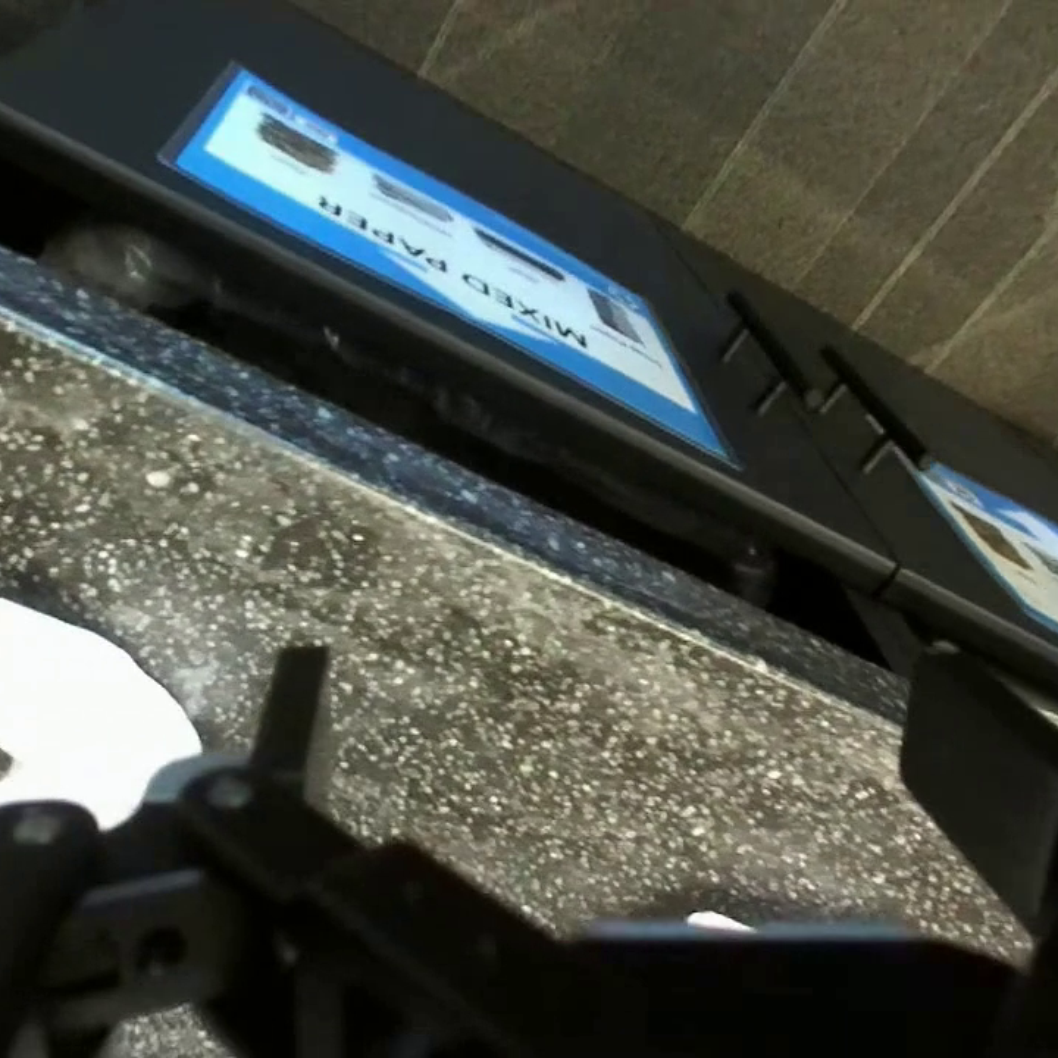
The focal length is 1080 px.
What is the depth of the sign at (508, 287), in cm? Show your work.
Actual size: about 27.8 cm
Edges: (204, 117), (691, 390)
Size in pixels = sqrt((691 - 204)^2 + (390 - 117)^2) = 558 px
Depth = focal length * actual size / size in pixels = 1080 * 27.8 / 558 = 53.8 cm
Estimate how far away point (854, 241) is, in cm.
104.9
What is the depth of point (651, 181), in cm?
101.6
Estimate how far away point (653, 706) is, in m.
0.32
